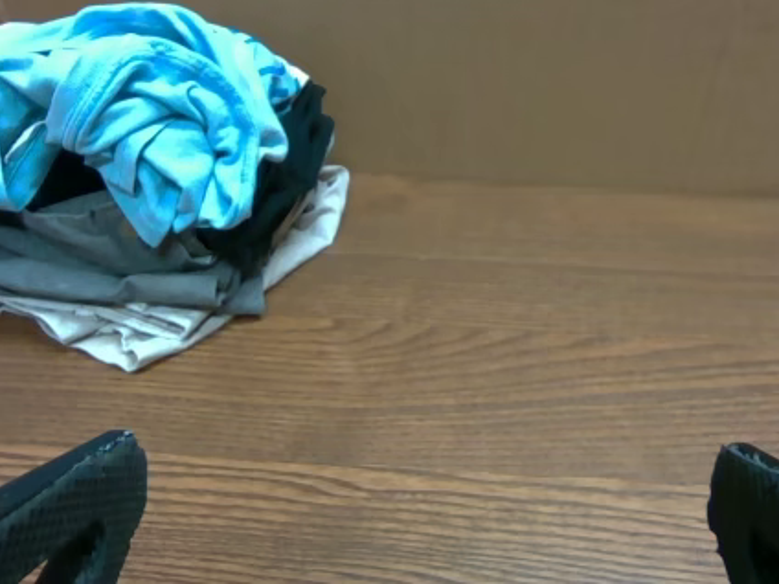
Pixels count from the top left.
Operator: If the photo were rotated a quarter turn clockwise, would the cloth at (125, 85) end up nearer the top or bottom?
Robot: top
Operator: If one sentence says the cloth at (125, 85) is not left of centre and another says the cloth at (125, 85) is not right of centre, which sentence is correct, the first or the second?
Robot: the second
